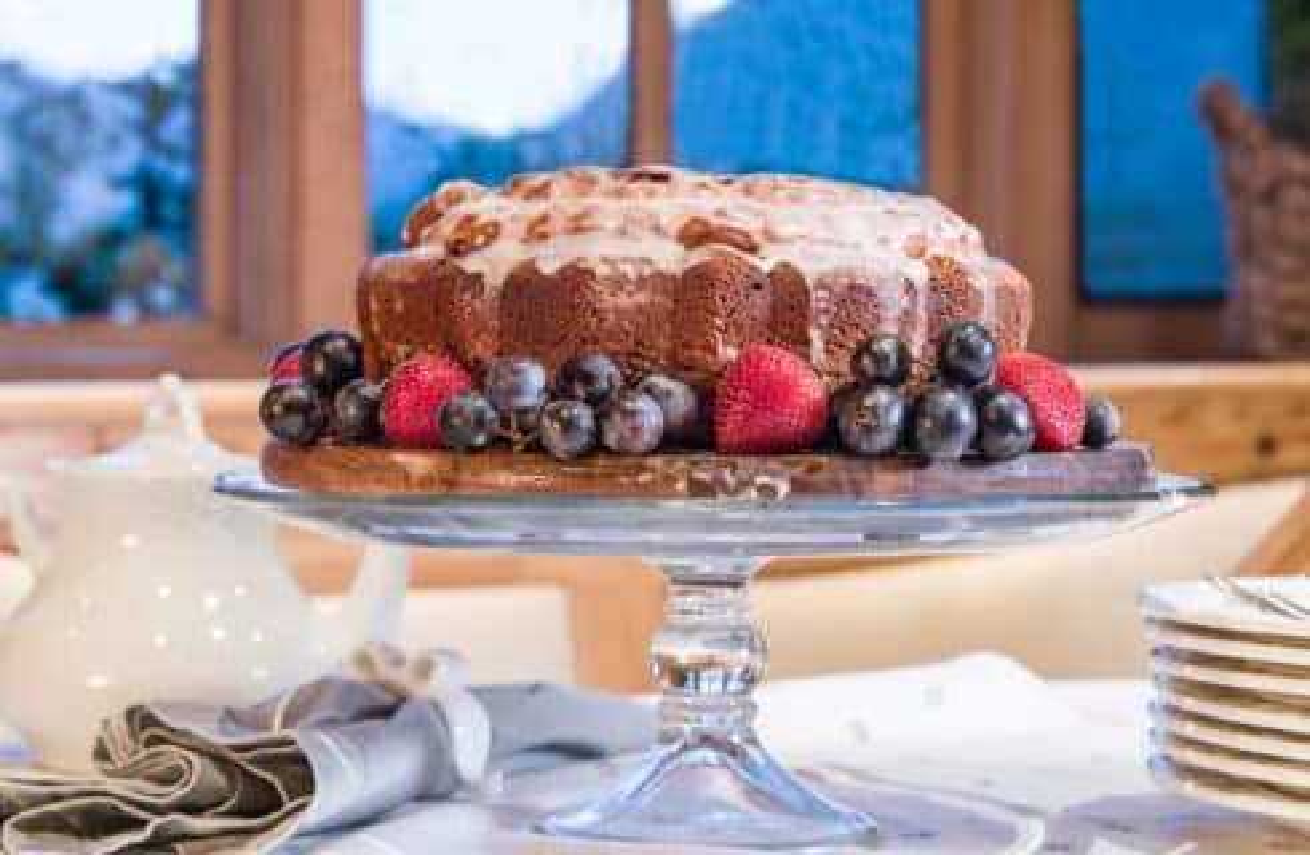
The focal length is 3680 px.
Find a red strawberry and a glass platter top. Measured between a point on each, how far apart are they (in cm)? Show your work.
Red strawberry: at (768, 404), depth: about 125.4 cm
Glass platter top: at (723, 517), depth: about 120.5 cm
Gap across the image: about 4.1 cm
Depth gap = 125.4 - 120.5 = 4.9 cm
Straight-line distance = sqrt(gap across the image^2 + depth gap^2) = sqrt(4.1^2 + 4.9^2) = 6.4 cm
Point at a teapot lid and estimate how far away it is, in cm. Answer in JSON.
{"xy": [161, 442], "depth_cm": 144.7}
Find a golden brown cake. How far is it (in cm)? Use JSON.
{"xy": [680, 273], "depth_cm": 132.6}
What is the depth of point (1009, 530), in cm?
125.0
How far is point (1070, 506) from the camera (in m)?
1.230
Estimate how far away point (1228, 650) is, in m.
1.273
